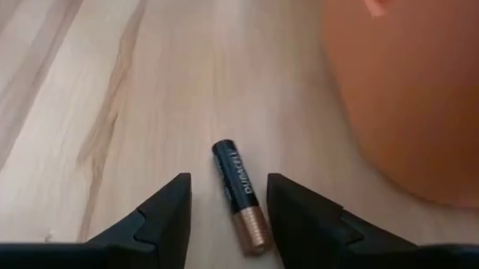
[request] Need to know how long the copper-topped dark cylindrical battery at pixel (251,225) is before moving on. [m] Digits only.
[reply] 0.044
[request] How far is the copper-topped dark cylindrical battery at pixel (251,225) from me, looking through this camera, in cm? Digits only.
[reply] 9.9
